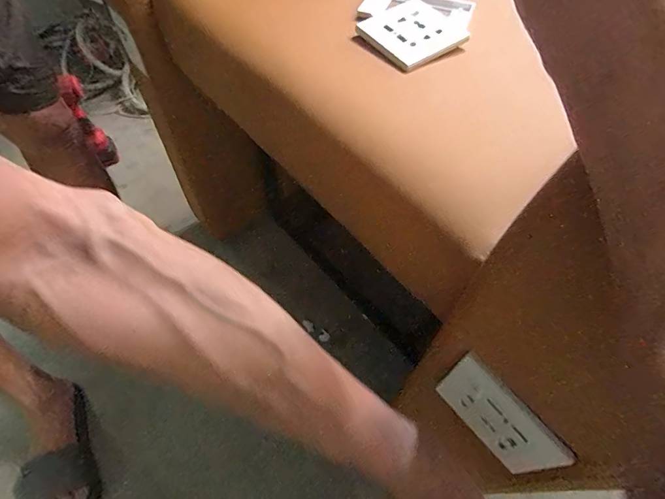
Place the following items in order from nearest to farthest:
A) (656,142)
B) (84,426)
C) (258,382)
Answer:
(656,142)
(258,382)
(84,426)

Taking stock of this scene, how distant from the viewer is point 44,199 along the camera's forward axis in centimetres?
18.8

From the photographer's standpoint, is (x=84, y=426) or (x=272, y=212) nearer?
(x=272, y=212)

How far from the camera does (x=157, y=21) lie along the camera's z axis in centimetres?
52.7

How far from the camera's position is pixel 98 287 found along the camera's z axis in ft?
0.652

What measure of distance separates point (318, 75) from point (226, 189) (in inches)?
12.25

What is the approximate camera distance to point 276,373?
22.4 cm

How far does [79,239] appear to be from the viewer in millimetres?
197

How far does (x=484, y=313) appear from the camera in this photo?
0.842 feet

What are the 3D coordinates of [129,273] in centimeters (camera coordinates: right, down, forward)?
(-11.0, 1.3, 20.6)

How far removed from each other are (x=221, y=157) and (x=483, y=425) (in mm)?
550

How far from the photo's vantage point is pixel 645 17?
11.7cm

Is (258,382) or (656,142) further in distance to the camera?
(258,382)

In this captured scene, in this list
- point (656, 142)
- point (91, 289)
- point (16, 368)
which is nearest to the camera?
point (656, 142)

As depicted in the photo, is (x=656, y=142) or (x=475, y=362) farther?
(x=475, y=362)

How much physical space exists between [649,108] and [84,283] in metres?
0.248

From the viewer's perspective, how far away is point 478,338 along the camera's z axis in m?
0.265

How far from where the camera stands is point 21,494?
0.680 meters

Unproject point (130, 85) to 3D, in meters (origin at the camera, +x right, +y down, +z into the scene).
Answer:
(-0.730, -0.595, 1.372)

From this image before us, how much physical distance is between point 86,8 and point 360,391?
164.1 centimetres

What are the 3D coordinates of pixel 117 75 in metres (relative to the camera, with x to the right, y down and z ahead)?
(-0.775, -0.629, 1.368)

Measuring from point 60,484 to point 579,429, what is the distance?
2.794 ft

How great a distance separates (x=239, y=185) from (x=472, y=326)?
1.624 ft
